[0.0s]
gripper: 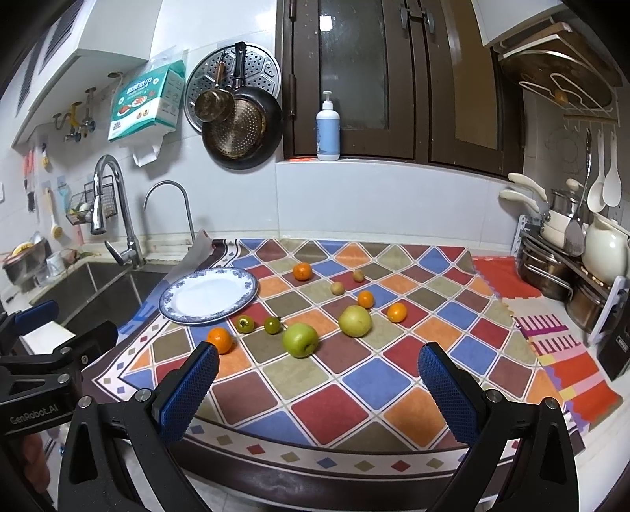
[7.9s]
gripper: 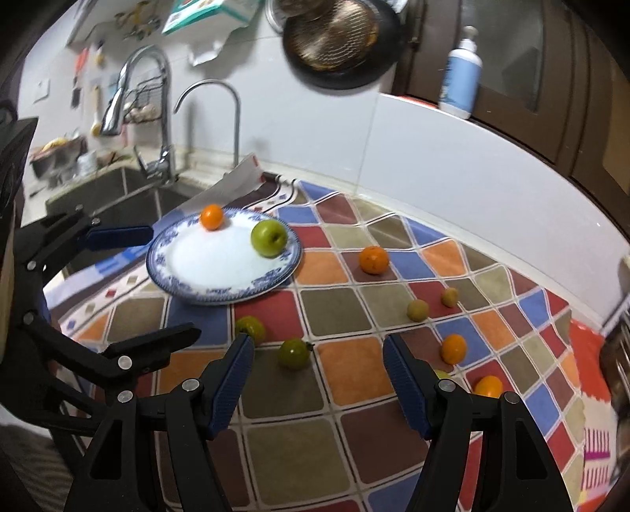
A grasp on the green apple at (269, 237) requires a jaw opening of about 5.0 cm.
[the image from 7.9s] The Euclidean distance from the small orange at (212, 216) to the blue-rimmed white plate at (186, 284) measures 12.8 cm.
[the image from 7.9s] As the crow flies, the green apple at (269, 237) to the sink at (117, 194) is 56.5 cm.
